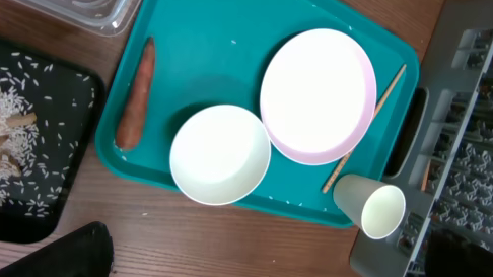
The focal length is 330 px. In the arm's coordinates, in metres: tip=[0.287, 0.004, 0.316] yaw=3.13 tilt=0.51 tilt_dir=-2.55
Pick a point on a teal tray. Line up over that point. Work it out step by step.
Teal tray: at (229, 4)
Where the gripper would land: (155, 108)
Gap right in the picture ≈ 0.092 m
Gap up in the picture ≈ 0.123 m
Picture right, in the arm's axes = (cos(yaw), sin(yaw)) = (cos(3.13), sin(3.13)) = (-1.000, 0.012)
Picture up, in the arm's axes = (-sin(yaw), cos(yaw)) = (-0.012, -1.000)
Move = gap right · picture right + gap up · picture up = 0.092 · (-1.000, 0.012) + 0.123 · (-0.012, -1.000) = (-0.093, -0.122) m
Goal = tip + move = (0.287, 0.004) + (-0.093, -0.122) = (0.194, -0.118) m
Length of the move = √((-0.093)² + (-0.122)²) = 0.153 m
Lined up already (within 0.02 m)? 0.153 ≥ 0.02, so no
